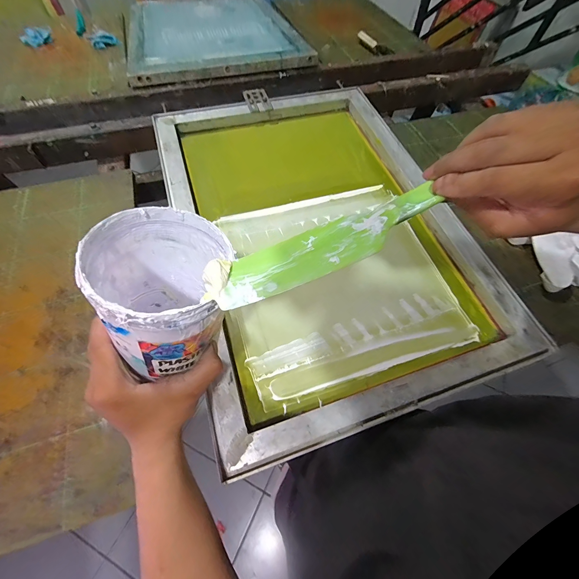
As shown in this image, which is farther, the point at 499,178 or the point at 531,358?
the point at 531,358

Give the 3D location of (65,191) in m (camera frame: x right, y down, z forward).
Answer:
(-0.439, -0.192, 0.547)

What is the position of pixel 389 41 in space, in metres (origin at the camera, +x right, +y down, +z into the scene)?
(0.349, -0.864, 0.976)

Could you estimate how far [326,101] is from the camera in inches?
25.01

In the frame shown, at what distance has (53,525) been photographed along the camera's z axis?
0.990 ft

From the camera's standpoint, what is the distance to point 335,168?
0.585m

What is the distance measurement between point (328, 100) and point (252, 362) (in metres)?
0.603

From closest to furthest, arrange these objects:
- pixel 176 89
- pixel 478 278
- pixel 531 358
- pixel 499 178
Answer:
pixel 499 178
pixel 531 358
pixel 478 278
pixel 176 89

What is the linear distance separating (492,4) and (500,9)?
0.486 feet

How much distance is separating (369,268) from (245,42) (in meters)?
0.746

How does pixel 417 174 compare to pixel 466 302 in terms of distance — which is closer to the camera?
pixel 466 302

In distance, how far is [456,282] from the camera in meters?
0.455

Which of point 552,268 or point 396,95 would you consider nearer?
point 552,268

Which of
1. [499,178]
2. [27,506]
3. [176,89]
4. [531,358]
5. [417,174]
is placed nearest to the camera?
[499,178]

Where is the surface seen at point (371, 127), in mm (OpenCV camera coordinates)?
(174, -344, 594)

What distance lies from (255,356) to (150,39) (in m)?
0.906

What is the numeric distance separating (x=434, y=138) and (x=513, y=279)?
399 mm

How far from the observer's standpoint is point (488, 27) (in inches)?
75.75

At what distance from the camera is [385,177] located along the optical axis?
0.553 m

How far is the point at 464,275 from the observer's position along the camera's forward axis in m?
0.452

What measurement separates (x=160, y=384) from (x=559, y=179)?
0.293 m

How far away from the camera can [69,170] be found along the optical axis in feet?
2.011

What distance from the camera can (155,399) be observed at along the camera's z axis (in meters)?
0.219
